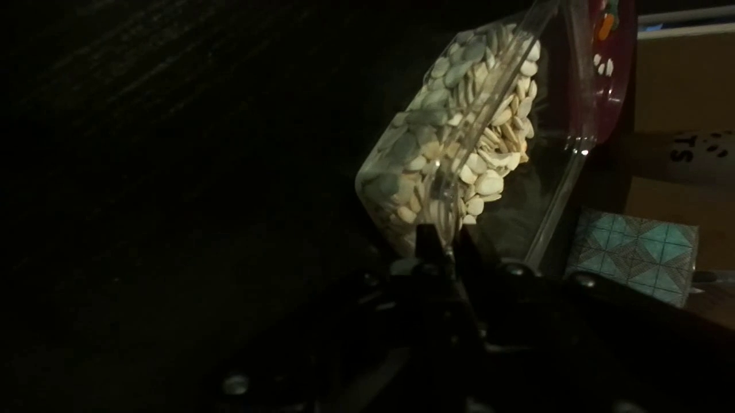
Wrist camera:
### How much distance lies between the surface at (393, 191) and the surface at (290, 264), point to point?
6.2 cm

### Now find how far the surface at (79, 145) is from the surface at (711, 33).
135.0 cm

### How much farther off is the surface at (393, 191) than the surface at (131, 144)?
6.6 cm

